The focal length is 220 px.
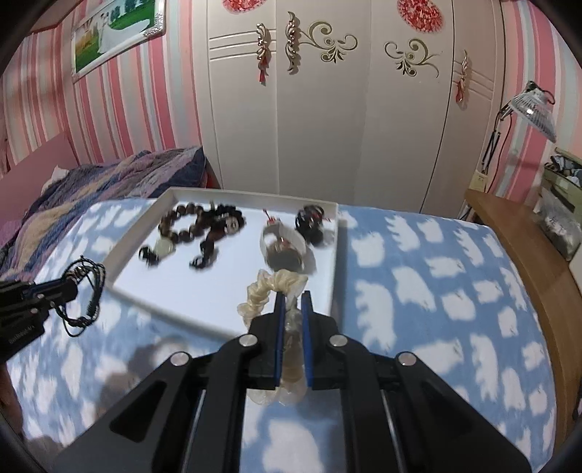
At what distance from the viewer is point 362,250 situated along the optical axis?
0.33 m

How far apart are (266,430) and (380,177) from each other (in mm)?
1144

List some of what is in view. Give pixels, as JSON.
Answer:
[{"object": "cream shell bracelet", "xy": [269, 287]}]

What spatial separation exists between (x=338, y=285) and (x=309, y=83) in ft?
2.93

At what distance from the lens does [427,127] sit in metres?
0.83

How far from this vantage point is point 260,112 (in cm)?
90.7

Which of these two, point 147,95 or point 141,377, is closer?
point 141,377

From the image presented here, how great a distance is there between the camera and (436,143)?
870 millimetres

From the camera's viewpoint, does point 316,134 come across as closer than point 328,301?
No

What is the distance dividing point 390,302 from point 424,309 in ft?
0.17

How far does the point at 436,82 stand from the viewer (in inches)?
26.58

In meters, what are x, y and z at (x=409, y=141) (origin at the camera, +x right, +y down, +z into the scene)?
(0.570, -0.473, 0.905)

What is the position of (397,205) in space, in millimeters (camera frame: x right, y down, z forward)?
(593, -186, 1149)

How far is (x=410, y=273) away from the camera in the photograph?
29.0 cm

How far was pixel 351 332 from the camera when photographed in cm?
23.4

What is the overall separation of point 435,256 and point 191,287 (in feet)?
1.22

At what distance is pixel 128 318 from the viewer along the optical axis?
0.23 m

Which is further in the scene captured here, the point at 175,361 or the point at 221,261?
the point at 221,261
